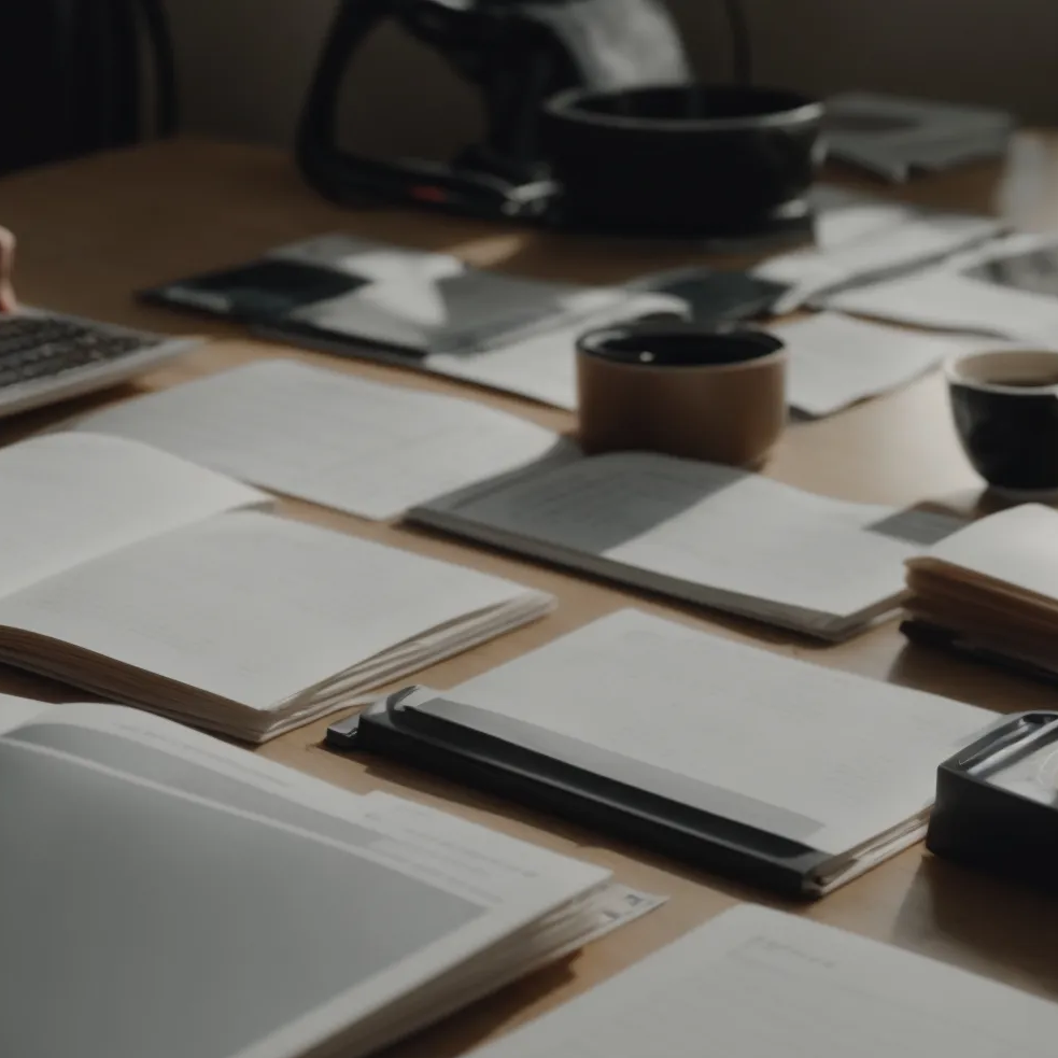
Looking at this picture, how long is the black round container at pixel (x=683, y=159)? Use a full sentence. The true length of the black round container at pixel (x=683, y=159), not its pixel size, is 0.16 metres.
At what distance from the camera does the black round container at pixel (x=683, y=159) appear? Use a full sentence. The distance between the lens and the black round container at pixel (x=683, y=159) is 1.99 metres.
